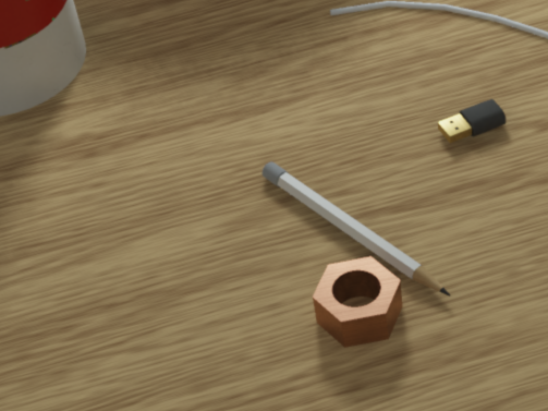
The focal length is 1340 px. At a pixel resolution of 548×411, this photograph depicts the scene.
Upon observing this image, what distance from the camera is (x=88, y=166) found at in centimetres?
65.4

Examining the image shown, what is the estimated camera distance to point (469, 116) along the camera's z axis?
0.631 meters

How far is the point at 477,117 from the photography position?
2.065 feet

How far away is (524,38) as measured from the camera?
0.681m

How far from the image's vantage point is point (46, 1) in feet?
2.184
